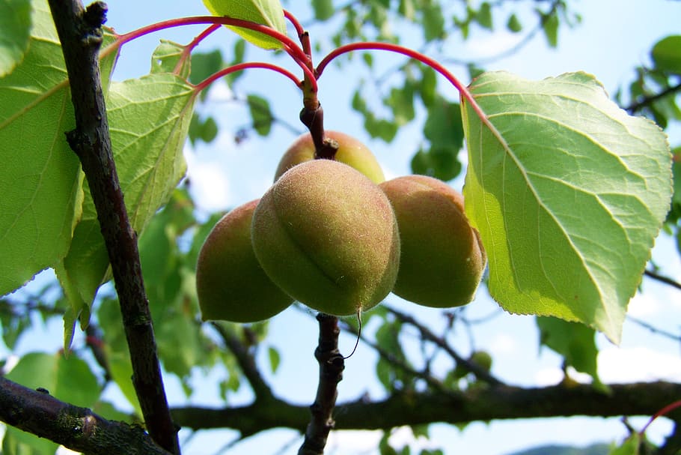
Tell me the distance between the camera and the apricot cluster at (340, 241).

23.1 centimetres.

Depth reading at the large green leaf at (563, 196)?

23.2 centimetres.

From the camera, how far is the green apricot at (328, 237)?

23.1 centimetres.

If I'm looking through this camera, how far away is the point at (607, 118)?

23.9 centimetres.

Please report the distance between the lens and the point at (368, 212).

23.7 centimetres.

